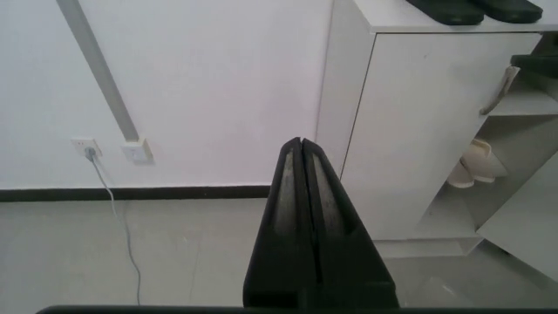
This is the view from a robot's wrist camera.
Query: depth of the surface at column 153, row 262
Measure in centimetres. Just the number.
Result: 101.3
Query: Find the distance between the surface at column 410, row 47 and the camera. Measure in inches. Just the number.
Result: 17.8
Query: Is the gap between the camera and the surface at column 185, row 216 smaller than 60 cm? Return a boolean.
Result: False
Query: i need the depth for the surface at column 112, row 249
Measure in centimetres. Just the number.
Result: 103.6
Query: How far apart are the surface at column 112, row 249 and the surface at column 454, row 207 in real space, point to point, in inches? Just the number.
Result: 49.9
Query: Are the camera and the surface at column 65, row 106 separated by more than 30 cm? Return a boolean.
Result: True
